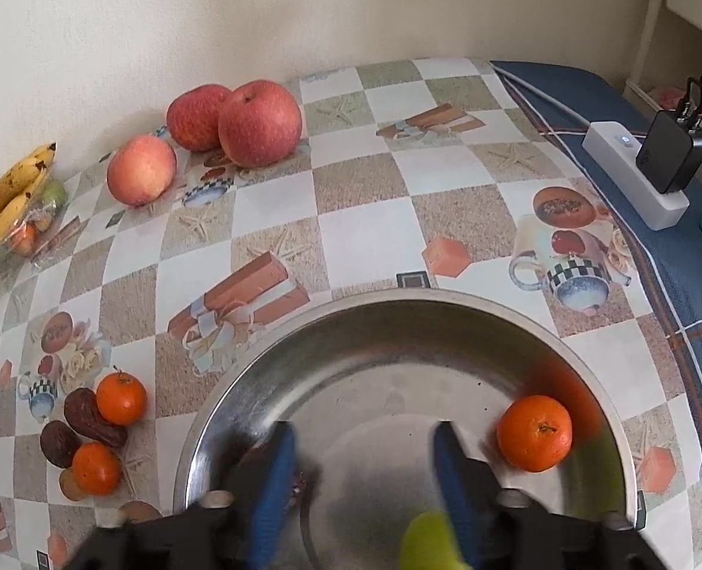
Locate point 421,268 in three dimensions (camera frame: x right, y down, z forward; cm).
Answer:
(4.2, -1.1, 21.8)

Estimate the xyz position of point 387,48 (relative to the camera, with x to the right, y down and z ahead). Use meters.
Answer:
(0.039, -0.281, 0.360)

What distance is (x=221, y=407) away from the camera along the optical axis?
16.4cm

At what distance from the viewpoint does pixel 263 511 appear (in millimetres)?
71

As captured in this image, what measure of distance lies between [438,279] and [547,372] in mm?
85

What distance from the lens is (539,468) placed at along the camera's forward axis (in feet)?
0.440

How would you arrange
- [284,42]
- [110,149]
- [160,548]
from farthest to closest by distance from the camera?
[110,149] > [284,42] > [160,548]

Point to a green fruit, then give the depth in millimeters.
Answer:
[435, 562], 104 millimeters

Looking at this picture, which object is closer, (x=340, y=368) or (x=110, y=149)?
(x=340, y=368)

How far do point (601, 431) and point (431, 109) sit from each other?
30.2cm

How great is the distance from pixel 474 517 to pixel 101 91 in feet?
1.693

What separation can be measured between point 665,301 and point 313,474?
254 millimetres

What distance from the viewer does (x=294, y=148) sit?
307 millimetres

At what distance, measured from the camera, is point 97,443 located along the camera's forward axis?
0.171 meters

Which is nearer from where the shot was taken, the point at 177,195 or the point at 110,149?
the point at 177,195

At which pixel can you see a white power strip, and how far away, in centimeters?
(636, 184), 22.3 centimeters

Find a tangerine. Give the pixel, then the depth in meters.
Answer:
(534, 433), 0.136 meters

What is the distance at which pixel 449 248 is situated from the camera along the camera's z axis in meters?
0.222

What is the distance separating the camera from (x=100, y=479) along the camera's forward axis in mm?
157

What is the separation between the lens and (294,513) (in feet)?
0.520
